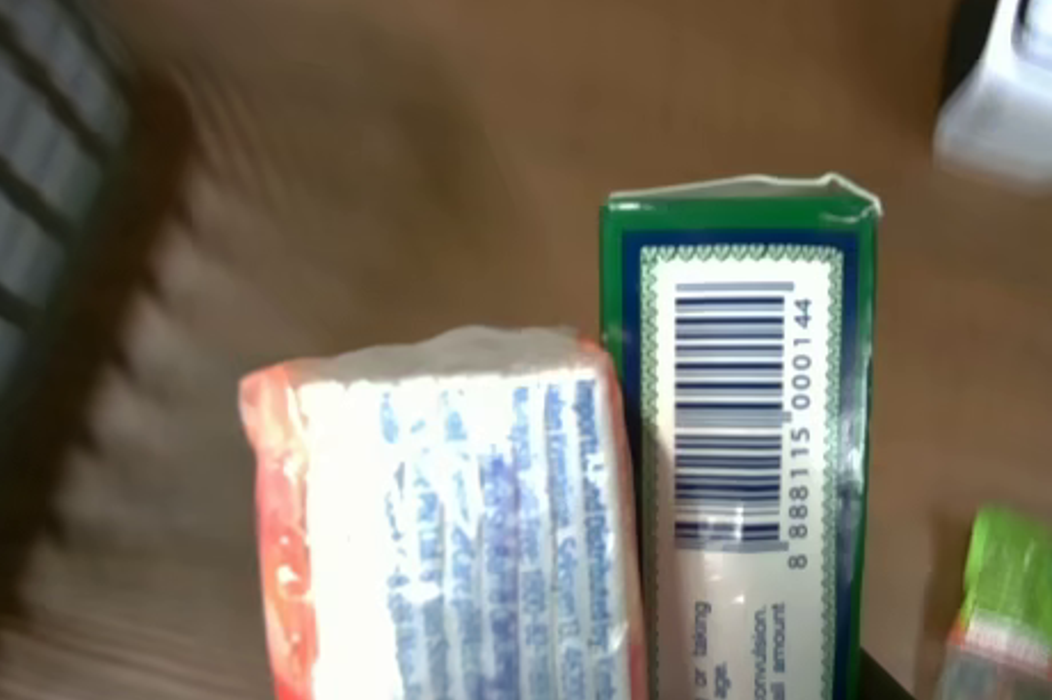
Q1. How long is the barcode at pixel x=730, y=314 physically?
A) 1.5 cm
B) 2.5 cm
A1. B

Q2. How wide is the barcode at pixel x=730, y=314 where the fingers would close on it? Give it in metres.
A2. 0.010 m

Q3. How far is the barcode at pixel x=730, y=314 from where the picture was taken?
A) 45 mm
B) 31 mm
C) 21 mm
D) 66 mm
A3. D

